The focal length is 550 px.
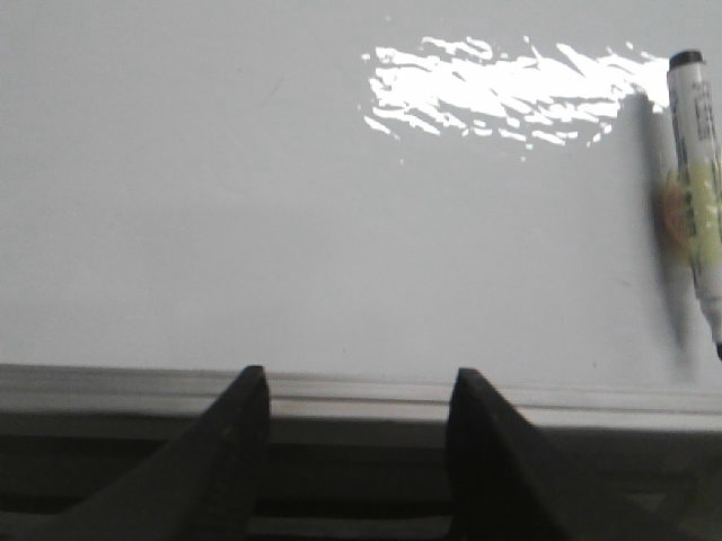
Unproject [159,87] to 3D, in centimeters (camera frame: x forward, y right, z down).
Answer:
(26.5, -9.5, -7.6)

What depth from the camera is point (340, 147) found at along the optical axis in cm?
26.4

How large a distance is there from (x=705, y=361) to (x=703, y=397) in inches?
0.64

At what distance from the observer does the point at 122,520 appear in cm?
6.2

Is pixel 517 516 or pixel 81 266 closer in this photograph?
pixel 517 516

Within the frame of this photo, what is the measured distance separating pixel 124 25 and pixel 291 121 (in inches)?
3.60

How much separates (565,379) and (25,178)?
26.4 centimetres

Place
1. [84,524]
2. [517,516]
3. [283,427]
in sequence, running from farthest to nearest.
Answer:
[283,427]
[517,516]
[84,524]

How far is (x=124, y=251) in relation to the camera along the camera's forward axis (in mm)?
257

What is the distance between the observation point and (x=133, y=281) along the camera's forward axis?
25.5 cm

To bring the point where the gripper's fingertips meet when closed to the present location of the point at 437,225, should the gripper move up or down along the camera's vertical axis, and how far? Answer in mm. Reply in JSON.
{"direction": "up", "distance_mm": 43}

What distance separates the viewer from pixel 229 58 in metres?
0.27

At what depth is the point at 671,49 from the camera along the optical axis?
270 mm

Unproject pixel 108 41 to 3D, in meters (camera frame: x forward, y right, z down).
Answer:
(0.266, -0.120, -0.098)

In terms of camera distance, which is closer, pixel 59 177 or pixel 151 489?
pixel 151 489

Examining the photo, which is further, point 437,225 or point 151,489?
point 437,225

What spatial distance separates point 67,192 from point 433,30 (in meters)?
0.19

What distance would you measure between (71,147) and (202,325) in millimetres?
104

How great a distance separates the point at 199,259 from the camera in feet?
0.84

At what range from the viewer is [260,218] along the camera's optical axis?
26.0cm

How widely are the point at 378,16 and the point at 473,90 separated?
0.06 meters

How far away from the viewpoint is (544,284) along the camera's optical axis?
25.8 centimetres

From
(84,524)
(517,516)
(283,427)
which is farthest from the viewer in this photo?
(283,427)

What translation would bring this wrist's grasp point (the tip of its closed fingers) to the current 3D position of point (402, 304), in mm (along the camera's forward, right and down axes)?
(140, 19, -7)

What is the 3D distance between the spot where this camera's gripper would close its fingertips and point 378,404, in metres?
0.14

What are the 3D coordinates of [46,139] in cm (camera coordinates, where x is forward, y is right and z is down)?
(26.1, -14.6, -5.1)

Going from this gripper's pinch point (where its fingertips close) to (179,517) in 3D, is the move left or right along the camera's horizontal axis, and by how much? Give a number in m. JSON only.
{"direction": "left", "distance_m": 0.023}
